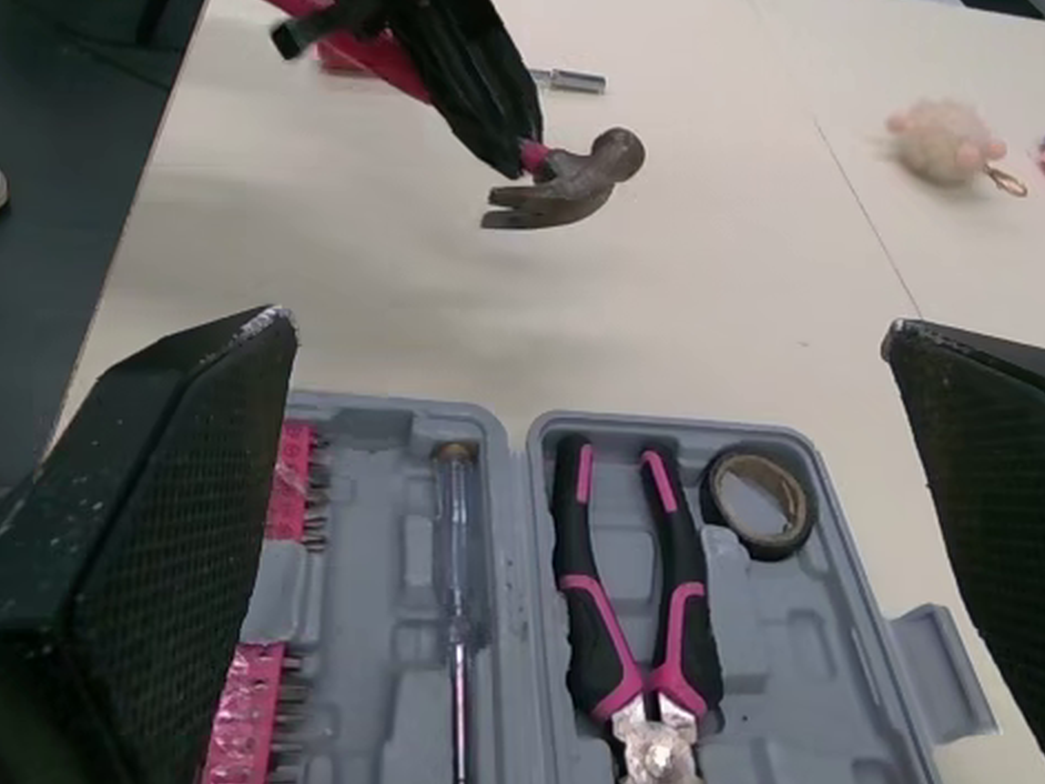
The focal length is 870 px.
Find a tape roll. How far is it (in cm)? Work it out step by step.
Pixel: (755, 467)
Edge pixels: (714, 459), (800, 546)
Size in the image = sqrt((800 - 714)^2 + (546 - 459)^2) = 122 px
Real size ≈ 4.4 cm
Distance = focal length * real size / size in the image = 870 * 4.4 / 122 = 31.4 cm
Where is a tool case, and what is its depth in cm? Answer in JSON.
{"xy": [844, 696], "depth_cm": 28.5}
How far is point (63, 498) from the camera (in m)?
0.061
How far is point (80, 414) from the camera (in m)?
0.069
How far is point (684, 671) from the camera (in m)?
0.269
